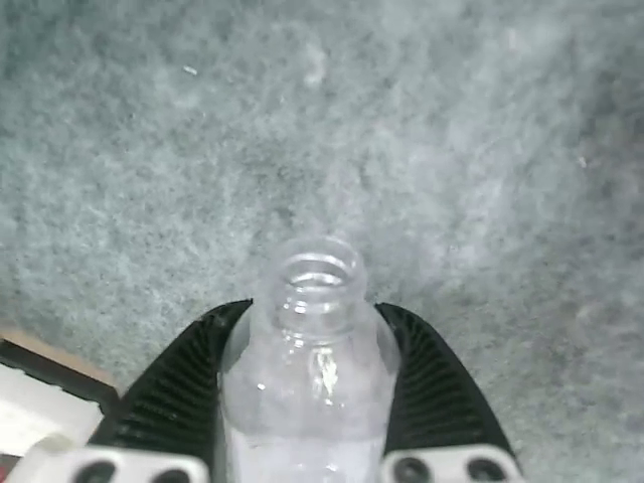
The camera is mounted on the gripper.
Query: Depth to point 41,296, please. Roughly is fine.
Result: around 6 inches
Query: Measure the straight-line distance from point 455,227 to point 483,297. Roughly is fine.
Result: around 1 inch
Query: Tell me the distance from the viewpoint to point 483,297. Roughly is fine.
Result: around 5 inches
